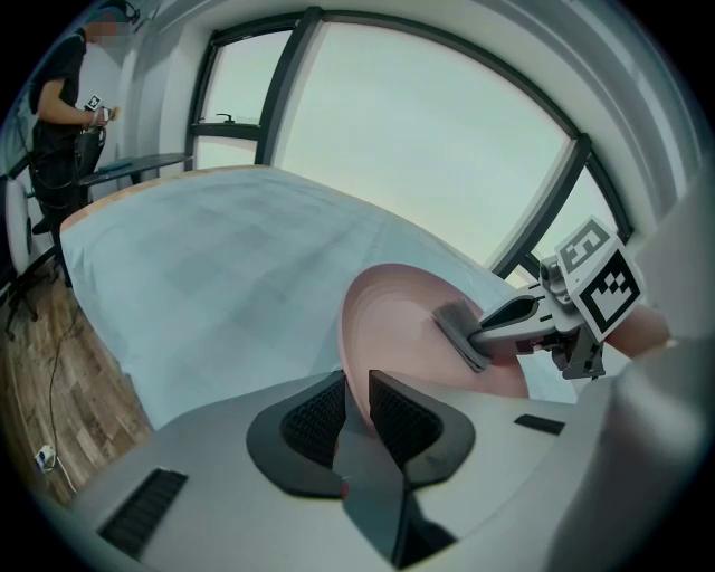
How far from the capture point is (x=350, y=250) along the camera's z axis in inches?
10.72

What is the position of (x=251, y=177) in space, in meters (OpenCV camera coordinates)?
(-0.329, -0.345, 0.423)

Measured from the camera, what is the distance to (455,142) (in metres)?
0.605

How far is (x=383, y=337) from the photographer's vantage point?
15.2 centimetres

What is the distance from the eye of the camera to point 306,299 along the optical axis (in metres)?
0.164

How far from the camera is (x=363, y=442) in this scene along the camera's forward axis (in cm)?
10.0

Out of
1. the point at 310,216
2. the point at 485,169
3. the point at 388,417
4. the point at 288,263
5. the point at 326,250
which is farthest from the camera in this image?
the point at 485,169

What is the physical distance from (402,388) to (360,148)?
1.052m

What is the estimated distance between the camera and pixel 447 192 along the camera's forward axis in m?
0.755

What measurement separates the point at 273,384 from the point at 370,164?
101.9 centimetres

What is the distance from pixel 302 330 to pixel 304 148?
3.761 ft

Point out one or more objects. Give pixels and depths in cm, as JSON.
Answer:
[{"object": "round pink plate", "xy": [401, 325], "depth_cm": 17.0}, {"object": "folded grey cloth", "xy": [460, 332], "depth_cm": 19.1}]

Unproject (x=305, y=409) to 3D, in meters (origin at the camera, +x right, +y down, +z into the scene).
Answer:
(-0.022, 0.054, 0.063)

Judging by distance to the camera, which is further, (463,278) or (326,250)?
(463,278)

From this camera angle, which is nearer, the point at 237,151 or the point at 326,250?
the point at 326,250

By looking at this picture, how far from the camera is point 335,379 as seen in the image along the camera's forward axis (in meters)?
0.093

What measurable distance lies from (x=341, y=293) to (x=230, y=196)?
0.330 metres

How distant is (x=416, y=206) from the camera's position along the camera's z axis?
84.8 cm
